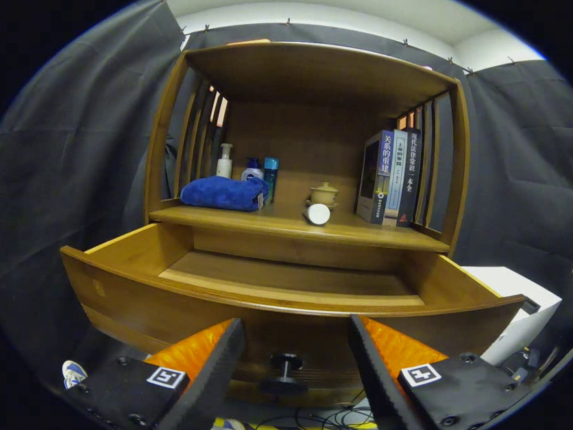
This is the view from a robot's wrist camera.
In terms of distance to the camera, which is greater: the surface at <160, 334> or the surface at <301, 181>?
the surface at <301, 181>
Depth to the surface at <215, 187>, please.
45.9 cm
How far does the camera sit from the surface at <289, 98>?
56.6 cm
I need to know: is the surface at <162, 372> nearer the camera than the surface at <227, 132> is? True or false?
true
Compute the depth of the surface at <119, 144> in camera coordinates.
69.4 cm
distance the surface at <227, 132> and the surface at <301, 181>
30.0 cm
